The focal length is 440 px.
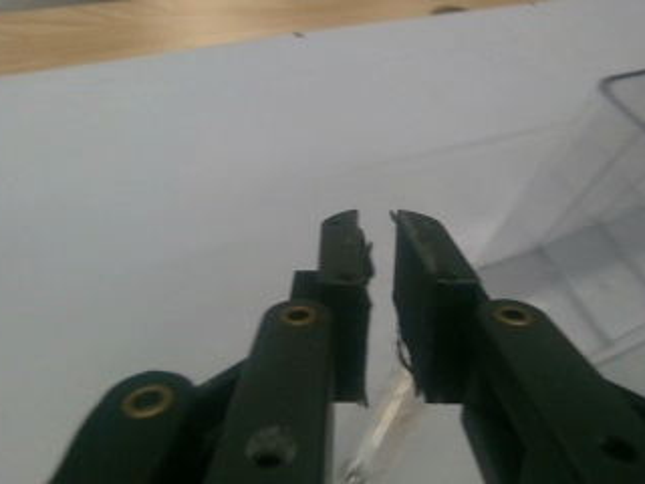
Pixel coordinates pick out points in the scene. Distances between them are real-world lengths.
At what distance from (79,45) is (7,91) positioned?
0.076 m

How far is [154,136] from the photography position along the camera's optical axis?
23.0cm

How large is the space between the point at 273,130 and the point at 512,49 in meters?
0.192

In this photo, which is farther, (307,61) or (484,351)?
(307,61)

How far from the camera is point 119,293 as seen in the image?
0.179 meters

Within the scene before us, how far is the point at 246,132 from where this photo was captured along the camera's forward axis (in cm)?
23.7

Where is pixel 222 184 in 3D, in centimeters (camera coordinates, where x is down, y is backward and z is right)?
(-2.8, -21.5, -4.9)

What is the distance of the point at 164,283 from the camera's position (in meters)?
0.183

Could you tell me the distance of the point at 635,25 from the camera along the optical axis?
0.343 meters

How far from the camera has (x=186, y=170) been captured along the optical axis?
0.218 m

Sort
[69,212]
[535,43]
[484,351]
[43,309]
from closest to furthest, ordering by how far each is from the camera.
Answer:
[484,351]
[43,309]
[69,212]
[535,43]

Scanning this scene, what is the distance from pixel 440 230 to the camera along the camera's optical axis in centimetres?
9.8

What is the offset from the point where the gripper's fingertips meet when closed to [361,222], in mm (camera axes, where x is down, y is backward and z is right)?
(-11, -98, 6)

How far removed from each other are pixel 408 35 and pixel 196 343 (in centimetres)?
25.3

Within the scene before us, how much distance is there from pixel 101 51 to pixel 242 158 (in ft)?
0.500

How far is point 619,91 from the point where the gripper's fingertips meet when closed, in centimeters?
8.5

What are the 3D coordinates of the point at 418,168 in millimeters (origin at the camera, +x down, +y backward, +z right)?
(-39, -233, 51)

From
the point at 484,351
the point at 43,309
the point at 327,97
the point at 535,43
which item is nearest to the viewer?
the point at 484,351

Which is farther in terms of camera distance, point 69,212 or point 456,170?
point 456,170

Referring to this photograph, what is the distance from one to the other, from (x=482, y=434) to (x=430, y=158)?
0.608 feet

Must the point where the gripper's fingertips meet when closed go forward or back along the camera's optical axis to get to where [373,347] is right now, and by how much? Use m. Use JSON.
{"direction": "forward", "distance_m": 0.063}

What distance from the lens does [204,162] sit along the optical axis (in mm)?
223

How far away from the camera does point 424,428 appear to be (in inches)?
6.27

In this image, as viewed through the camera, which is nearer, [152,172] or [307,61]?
[152,172]

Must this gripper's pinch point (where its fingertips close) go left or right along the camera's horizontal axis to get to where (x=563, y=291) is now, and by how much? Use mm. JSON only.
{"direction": "right", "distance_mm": 97}

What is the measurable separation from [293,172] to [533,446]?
18.5cm

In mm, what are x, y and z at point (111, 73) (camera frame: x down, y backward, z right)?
(-98, -256, -122)
